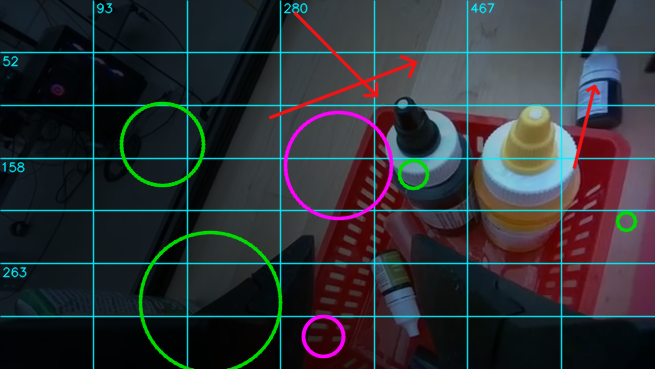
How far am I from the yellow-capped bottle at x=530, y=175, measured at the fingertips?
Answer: 0.056 meters
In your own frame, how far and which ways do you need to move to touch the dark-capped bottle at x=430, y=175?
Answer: right by 0.026 meters / up by 0.019 meters / forward by 0.017 meters
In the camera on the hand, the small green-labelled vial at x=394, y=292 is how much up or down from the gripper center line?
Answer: down by 0.061 meters
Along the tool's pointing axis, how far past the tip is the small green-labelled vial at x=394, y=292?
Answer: 0.055 meters
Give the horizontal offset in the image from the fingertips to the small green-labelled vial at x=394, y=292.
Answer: right by 0.025 meters
